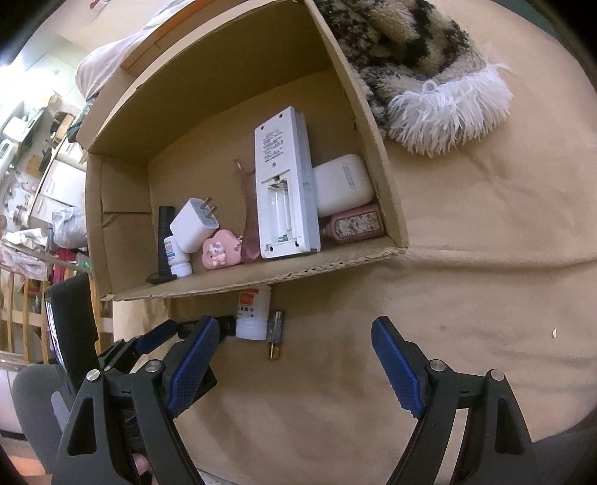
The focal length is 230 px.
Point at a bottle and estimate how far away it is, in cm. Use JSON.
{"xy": [252, 310], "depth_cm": 17.9}
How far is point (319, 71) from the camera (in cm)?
16.8
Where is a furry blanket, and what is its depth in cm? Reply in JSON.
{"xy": [434, 93], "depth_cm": 11.9}
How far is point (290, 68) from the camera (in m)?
0.159
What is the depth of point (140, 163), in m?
0.244
